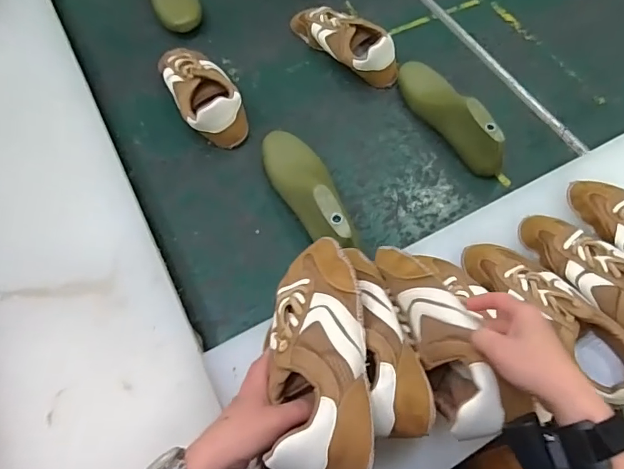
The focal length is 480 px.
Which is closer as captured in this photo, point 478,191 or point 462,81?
point 478,191

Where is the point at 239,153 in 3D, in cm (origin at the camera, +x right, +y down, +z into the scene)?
(-11.0, -12.8, 76.8)

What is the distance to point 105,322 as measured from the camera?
0.60m

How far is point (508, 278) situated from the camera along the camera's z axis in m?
0.53

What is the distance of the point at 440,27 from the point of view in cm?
88.6

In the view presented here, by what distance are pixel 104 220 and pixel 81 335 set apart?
0.523ft

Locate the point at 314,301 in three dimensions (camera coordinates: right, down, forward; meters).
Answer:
(0.005, 0.064, 0.461)

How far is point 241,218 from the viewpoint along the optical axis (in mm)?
708

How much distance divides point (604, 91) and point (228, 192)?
2.211ft

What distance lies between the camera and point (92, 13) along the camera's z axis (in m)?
0.94

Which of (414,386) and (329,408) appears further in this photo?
(414,386)

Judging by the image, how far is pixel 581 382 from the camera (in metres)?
0.34

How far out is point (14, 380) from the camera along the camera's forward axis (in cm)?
56.7

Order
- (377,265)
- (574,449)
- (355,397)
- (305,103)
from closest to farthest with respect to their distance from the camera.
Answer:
(574,449), (355,397), (377,265), (305,103)

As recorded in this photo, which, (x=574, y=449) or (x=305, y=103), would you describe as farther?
(x=305, y=103)

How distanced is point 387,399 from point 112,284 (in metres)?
0.38

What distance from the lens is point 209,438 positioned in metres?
0.40

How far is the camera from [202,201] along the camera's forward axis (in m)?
0.73

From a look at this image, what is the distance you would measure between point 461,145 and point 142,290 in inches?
19.38

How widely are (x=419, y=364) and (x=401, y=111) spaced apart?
1.583ft

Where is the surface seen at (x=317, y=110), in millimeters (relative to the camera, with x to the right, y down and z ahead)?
(14, -207, 799)

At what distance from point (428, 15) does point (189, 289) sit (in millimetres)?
679

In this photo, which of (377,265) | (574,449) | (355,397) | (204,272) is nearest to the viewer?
(574,449)
